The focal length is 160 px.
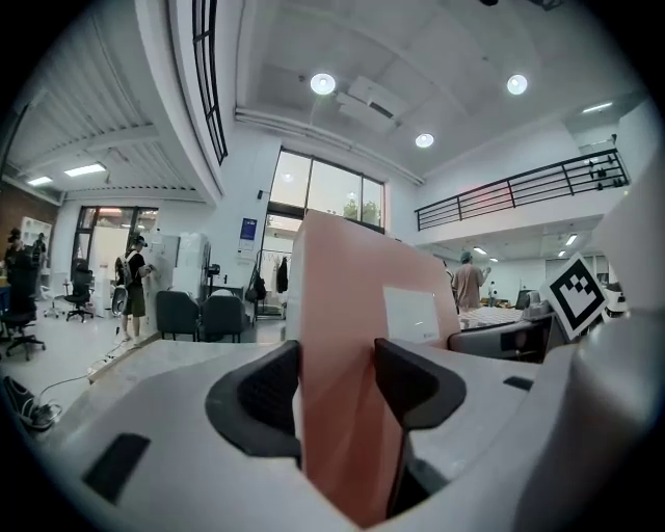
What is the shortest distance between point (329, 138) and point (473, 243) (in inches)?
209.06

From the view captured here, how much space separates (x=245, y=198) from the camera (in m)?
2.95

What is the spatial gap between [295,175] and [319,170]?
2.407 ft

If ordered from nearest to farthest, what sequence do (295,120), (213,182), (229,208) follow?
(213,182) < (229,208) < (295,120)

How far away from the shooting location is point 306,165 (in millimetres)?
3851

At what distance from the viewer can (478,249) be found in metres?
4.33

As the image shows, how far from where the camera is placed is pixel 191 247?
2212mm

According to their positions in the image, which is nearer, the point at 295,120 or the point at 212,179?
the point at 212,179

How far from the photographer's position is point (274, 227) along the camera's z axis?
3.44m

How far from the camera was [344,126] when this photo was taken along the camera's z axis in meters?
3.77

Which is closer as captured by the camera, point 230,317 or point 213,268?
point 230,317

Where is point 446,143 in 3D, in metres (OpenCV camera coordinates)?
(3.516, -3.791, 3.586)

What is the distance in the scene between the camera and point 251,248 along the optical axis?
297.1 cm

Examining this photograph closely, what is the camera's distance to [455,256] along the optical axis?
592.1cm

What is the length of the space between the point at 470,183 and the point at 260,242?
5879mm

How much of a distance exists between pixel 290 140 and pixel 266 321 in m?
4.41

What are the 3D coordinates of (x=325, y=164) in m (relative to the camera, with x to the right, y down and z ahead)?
(-0.250, -2.905, 4.131)

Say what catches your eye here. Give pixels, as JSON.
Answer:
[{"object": "pink box", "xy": [352, 311]}]
